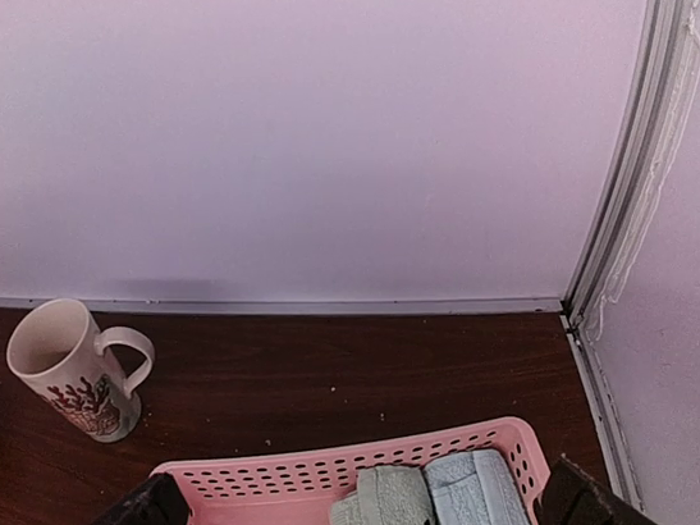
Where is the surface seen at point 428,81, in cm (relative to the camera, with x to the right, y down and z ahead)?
(6.9, -16.1, 35.9)

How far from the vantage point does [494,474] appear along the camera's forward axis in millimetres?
290

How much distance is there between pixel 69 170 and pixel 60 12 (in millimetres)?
184

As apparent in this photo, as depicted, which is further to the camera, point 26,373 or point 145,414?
point 145,414

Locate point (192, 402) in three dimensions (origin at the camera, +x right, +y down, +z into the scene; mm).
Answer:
(-166, 146, 420)

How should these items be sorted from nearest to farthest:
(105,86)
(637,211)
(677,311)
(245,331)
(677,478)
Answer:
(677,478), (677,311), (105,86), (637,211), (245,331)

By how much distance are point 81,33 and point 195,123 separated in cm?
15.5

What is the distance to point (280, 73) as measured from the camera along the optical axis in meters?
0.359

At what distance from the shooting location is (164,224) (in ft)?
1.539

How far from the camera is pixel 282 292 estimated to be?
1.739 ft

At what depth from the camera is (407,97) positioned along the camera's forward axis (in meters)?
0.370

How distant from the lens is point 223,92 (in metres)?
0.371

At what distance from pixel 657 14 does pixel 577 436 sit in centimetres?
41.6

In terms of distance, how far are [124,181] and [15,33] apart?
0.213 metres

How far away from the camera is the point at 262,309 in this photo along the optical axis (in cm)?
52.3

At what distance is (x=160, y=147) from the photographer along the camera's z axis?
0.407m

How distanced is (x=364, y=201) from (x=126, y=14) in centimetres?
30.2

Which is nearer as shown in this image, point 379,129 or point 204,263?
point 379,129

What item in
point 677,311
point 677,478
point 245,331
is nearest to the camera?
point 677,478

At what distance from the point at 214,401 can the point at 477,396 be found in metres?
0.271

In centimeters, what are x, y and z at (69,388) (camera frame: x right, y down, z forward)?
(-24.1, 10.6, 30.8)

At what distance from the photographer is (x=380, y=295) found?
52.5cm
